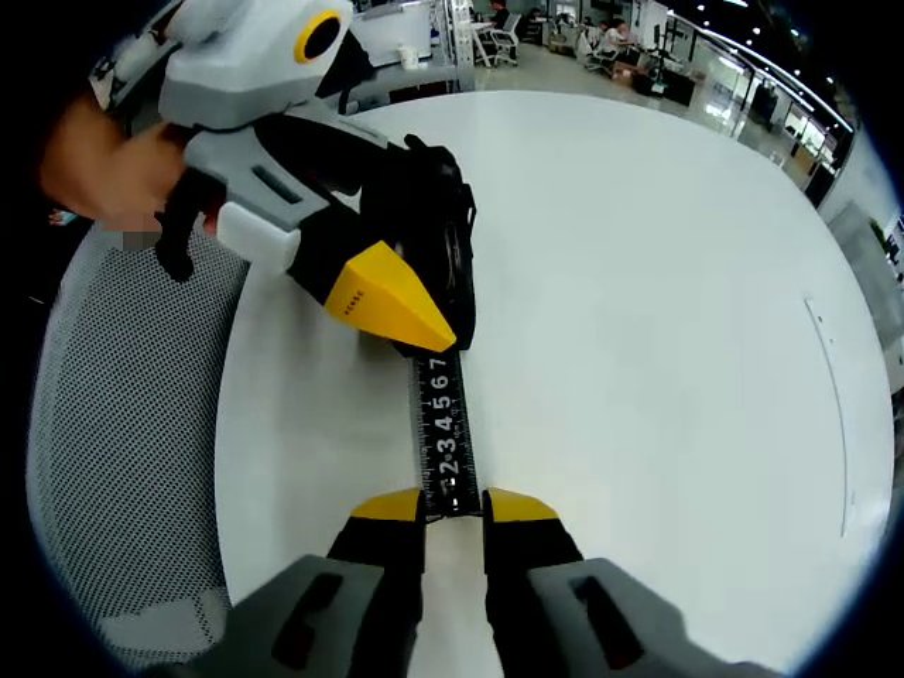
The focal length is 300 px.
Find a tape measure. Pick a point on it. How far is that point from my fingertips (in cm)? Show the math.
Where the fingertips would meet: at (465, 485), depth ≈ 12.5 cm
Tape measure: at (449, 486), depth ≈ 11.5 cm
Forward = object depth - fingertip depth = 11.5 - 12.5 = -1.0 cm
Right of the fingertips ≈ -0.7 cm
Down from the fingertips ≈ -0.5 cm
Distance = sqrt(forward^2 + right^2 + down^2) = sqrt((-1.0)^2 + (-0.7)^2 + (-0.5)^2) = 1.3 cm
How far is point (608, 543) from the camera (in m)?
0.11
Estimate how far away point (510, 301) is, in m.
0.17
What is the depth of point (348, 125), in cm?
12.7
